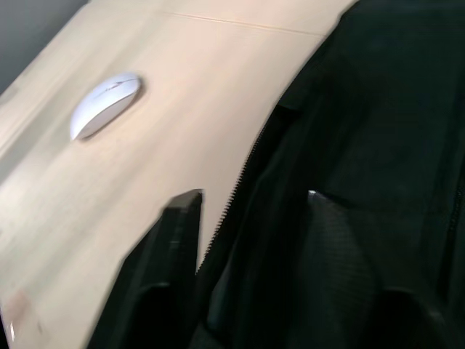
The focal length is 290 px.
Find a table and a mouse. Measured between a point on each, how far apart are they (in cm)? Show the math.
Table: pixel (182, 86), depth: about 29.5 cm
Mouse: pixel (106, 106), depth: about 33.3 cm
Offset in the image plane: about 9.6 cm
Depth offset = 33.3 - 29.5 = 3.8 cm
Total distance = sqrt(offset in the image plane^2 + depth offset^2) = sqrt(9.6^2 + 3.8^2) = 10.3 cm
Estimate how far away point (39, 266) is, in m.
0.259
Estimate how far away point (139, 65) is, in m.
0.359
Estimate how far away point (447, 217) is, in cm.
12.3
